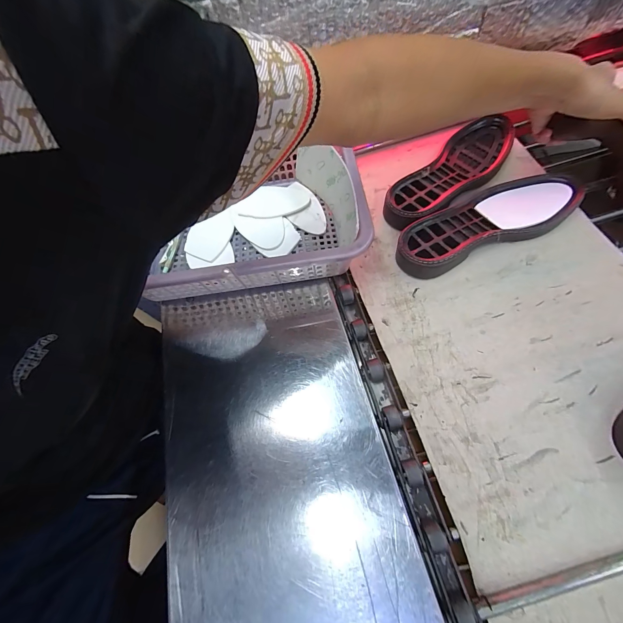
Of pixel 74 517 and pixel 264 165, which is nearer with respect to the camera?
pixel 264 165

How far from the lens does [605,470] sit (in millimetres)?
290

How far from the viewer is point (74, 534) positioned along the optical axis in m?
0.367

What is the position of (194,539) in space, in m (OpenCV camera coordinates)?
(-0.112, 0.218, 0.281)

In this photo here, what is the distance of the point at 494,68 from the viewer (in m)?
0.252

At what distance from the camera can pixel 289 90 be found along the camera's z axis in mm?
176

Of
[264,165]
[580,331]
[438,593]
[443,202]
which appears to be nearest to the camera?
[264,165]

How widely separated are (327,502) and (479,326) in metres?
0.269

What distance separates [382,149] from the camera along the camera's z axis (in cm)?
54.8

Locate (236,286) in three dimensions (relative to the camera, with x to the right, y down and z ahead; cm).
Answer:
(-9.7, -3.2, 37.9)

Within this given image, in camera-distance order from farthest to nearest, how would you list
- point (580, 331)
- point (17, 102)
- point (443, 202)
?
point (443, 202)
point (580, 331)
point (17, 102)

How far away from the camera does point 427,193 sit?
1.443 ft

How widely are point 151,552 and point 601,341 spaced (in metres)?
0.864

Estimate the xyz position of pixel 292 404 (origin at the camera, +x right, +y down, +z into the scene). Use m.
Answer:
(-0.022, 0.104, 0.330)

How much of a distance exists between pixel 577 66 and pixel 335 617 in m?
0.542

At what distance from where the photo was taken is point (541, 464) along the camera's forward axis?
0.979ft

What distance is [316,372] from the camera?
0.341 metres

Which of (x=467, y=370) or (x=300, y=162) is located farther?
(x=300, y=162)

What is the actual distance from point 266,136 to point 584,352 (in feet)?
1.326

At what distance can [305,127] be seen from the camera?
198mm

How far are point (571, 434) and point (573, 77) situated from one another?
0.353 metres

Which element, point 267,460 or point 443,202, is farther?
point 443,202

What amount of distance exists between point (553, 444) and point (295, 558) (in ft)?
0.926
